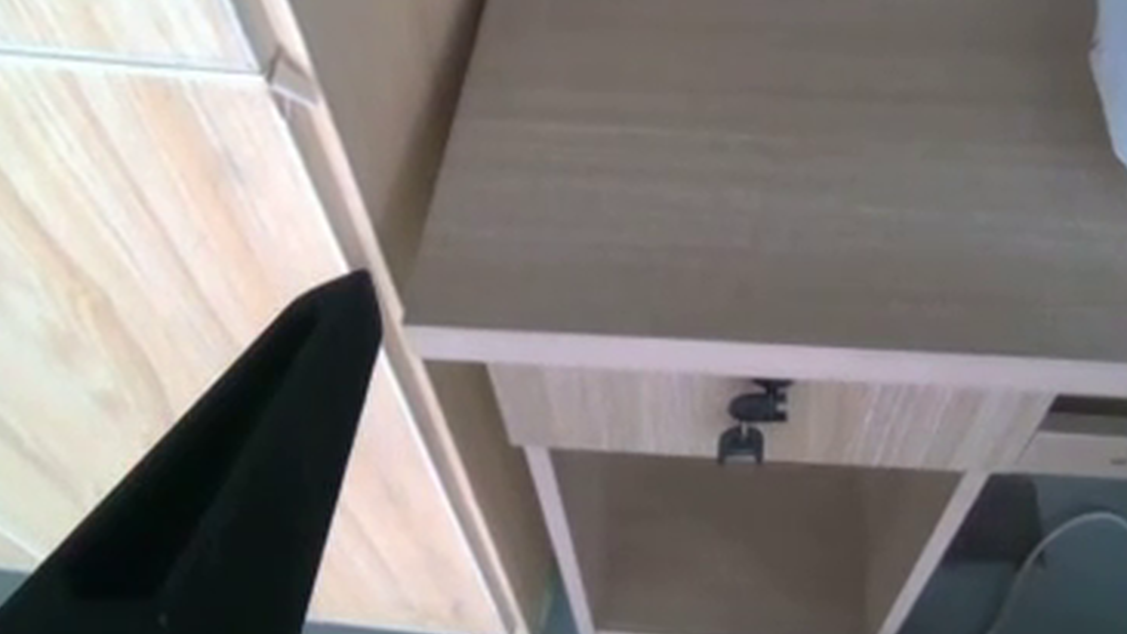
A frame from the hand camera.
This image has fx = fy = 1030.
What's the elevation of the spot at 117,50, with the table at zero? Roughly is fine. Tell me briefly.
Its height is 114 millimetres.
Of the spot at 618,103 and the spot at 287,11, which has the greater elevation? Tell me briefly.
The spot at 287,11 is higher.
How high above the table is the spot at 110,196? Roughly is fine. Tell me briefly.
It's 25 millimetres up.
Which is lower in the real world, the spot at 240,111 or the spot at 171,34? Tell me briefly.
The spot at 240,111 is lower.
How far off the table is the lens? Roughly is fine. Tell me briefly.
The camera is at 382 millimetres.
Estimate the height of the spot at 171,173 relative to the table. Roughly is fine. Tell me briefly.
It's 45 millimetres up.
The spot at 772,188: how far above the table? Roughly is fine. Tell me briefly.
It's 0 millimetres up.
